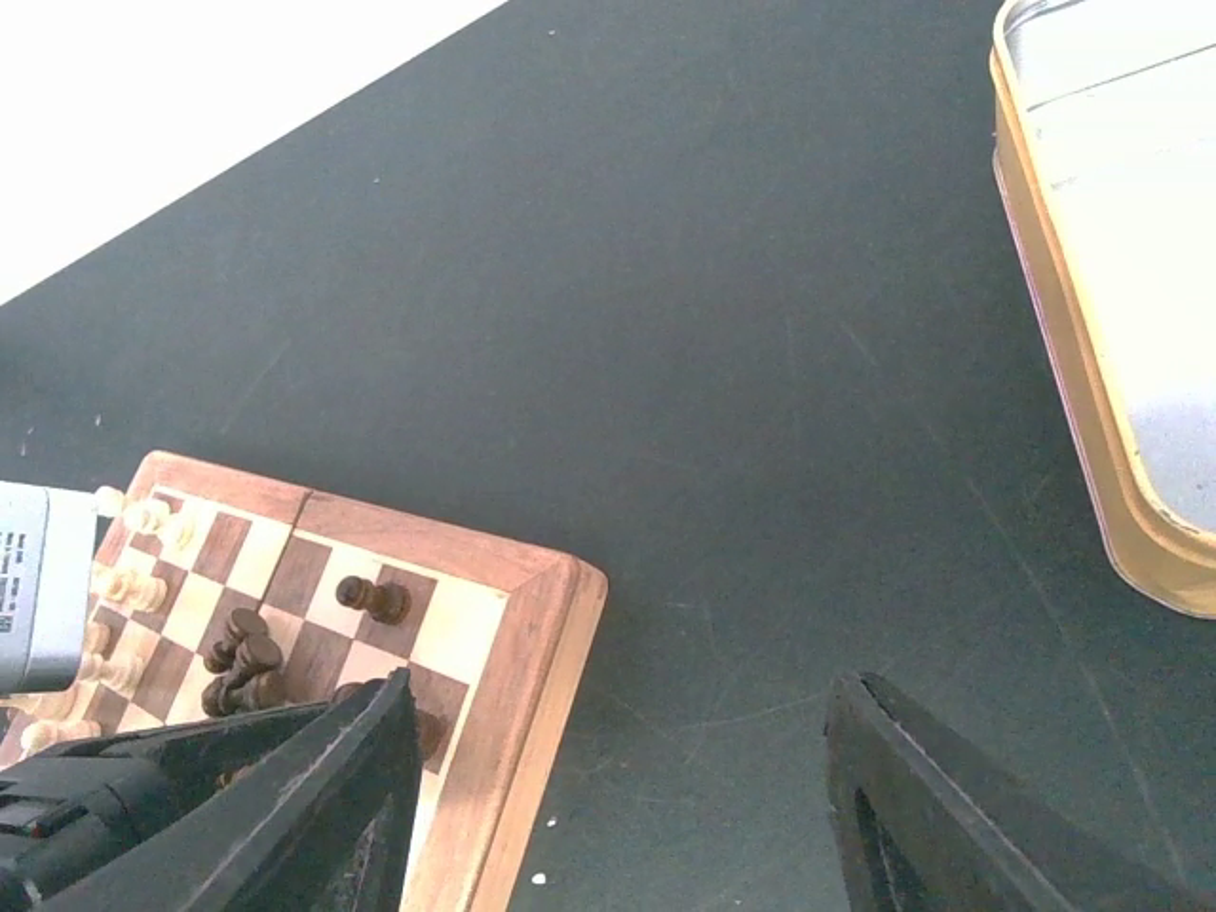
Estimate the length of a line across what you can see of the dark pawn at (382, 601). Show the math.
Real size ≈ 2.7 cm
Edge pixels: (337, 594), (407, 606)
Apparent size = √((407 − 337)² + (606 − 594)²) = 71 px
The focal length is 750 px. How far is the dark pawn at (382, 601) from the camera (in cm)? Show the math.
Depth = focal length × real size ÷ apparent size = 750 × 2.7 ÷ 71 = 28.5 cm
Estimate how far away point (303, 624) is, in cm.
29.9
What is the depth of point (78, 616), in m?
0.162
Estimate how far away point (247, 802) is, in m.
0.061
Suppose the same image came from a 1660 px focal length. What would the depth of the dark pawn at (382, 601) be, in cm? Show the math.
Depth = focal length × real size ÷ apparent size = 1660 × 2.7 ÷ 71 = 63.1 cm
